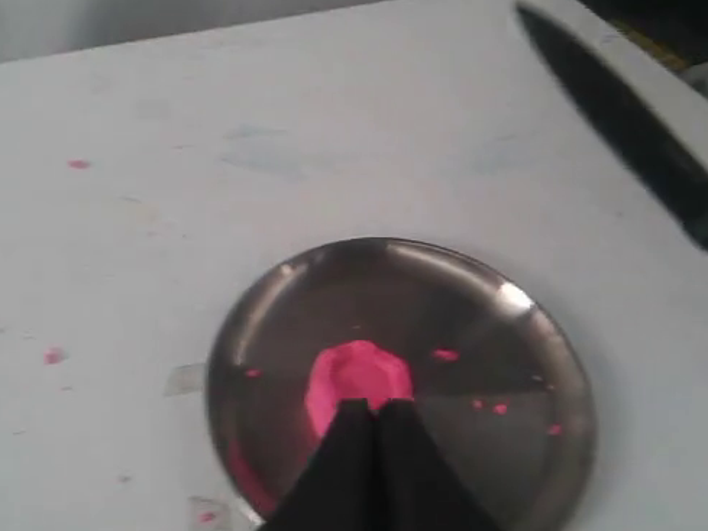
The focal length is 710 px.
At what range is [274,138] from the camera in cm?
63.5

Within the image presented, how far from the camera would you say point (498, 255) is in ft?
1.885

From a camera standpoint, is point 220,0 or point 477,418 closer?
point 477,418

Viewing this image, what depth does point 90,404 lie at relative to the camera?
1.448 feet

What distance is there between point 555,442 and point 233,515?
0.675 ft

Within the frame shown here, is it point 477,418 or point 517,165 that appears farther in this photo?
point 517,165

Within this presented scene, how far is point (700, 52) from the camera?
2258 mm

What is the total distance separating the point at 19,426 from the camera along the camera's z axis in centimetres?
42.5

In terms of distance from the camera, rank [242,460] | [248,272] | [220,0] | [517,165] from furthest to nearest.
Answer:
[220,0]
[517,165]
[248,272]
[242,460]

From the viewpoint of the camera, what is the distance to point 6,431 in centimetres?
42.2

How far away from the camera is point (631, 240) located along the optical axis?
24.20 inches

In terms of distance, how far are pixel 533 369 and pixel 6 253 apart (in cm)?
37.9

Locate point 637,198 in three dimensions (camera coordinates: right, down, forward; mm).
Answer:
(262, -61, 656)

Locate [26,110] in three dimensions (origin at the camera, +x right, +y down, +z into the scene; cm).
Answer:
(-28.0, -13.3, 61.9)

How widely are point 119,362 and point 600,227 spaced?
1.341ft

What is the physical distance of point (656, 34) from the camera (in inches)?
90.95

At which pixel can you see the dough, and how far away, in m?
(361, 374), 0.447 m

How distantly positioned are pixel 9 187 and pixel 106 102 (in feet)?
0.430
